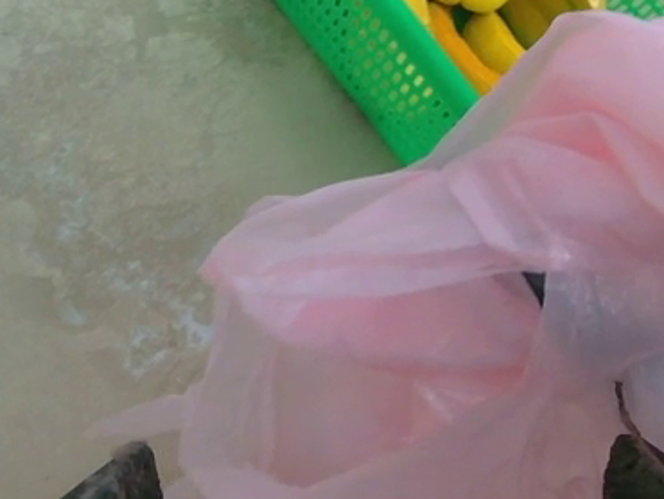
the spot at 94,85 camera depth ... 35 centimetres.
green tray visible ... True.
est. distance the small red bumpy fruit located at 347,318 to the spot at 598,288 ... Small red bumpy fruit not found.
